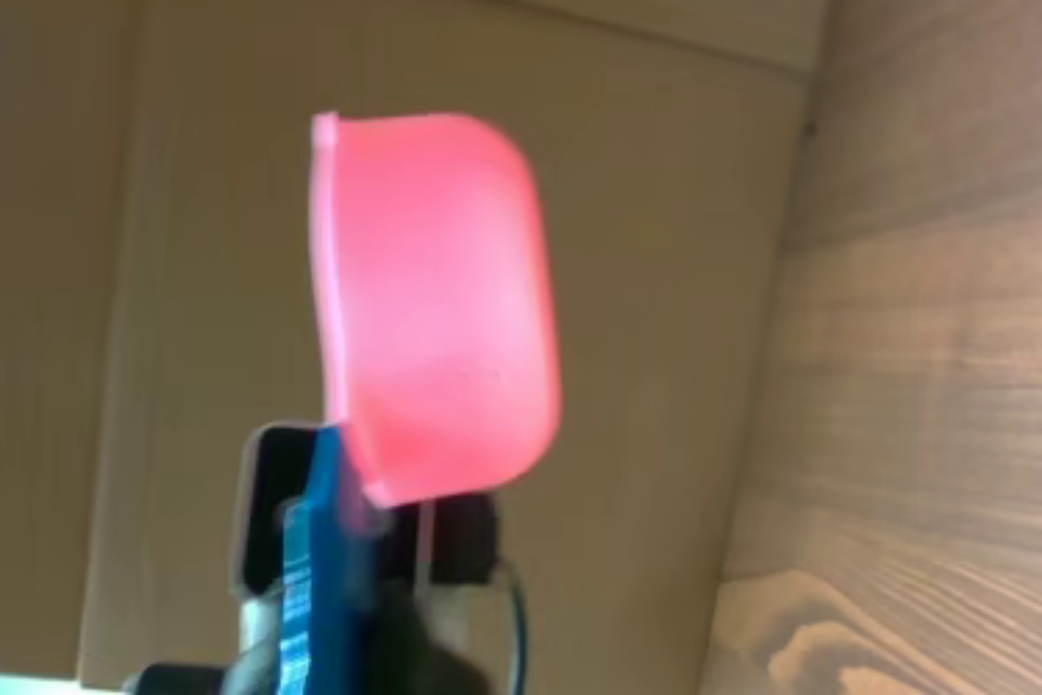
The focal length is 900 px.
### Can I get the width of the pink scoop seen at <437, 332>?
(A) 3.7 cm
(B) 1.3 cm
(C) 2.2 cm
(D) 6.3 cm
(A)

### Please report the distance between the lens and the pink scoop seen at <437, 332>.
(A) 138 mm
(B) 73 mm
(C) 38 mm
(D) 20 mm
(A)

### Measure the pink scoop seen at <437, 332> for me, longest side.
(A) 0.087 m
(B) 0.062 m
(B)

